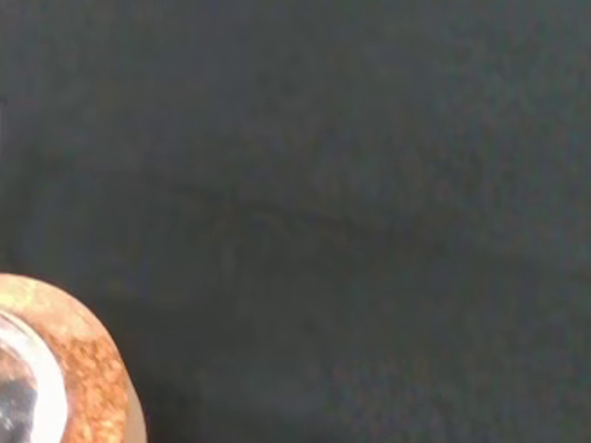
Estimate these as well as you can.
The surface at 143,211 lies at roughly 0.334 m from the camera.
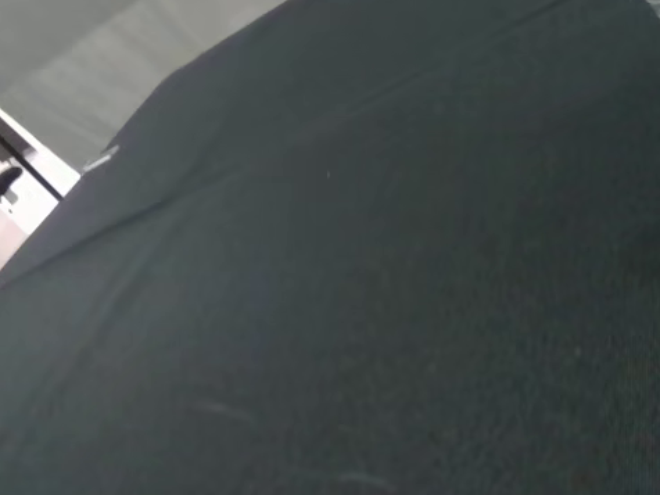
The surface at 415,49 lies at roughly 0.485 m from the camera.
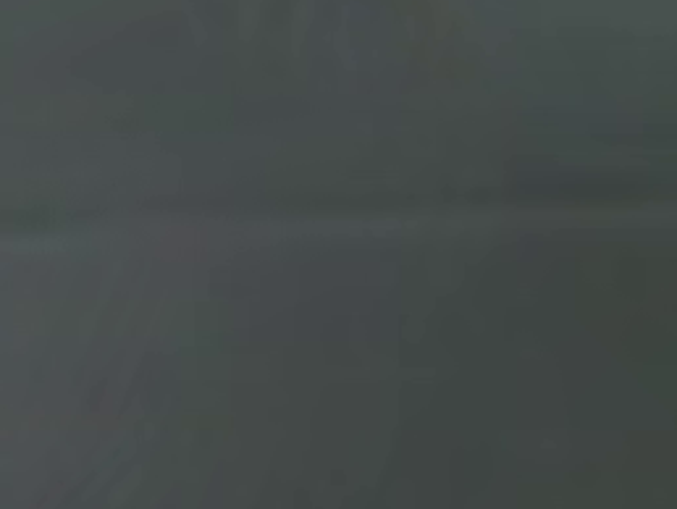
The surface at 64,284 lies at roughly 0.605 m from the camera.
